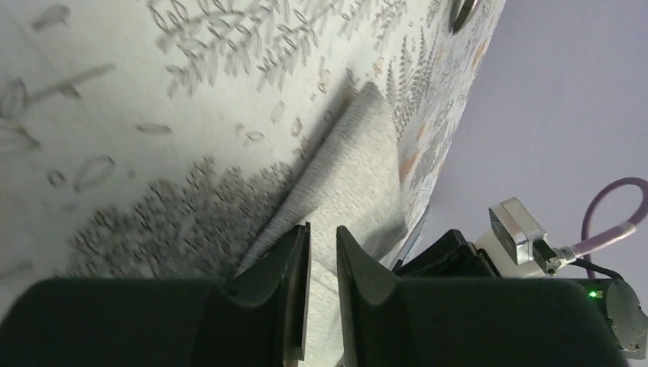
forward distance from the fingertips along the gripper's axis to the plain grey woven cloth napkin at pixel (345, 194): 0.022 m
TCP lateral offset to the plain grey woven cloth napkin at pixel (345, 194): right: 0.012 m
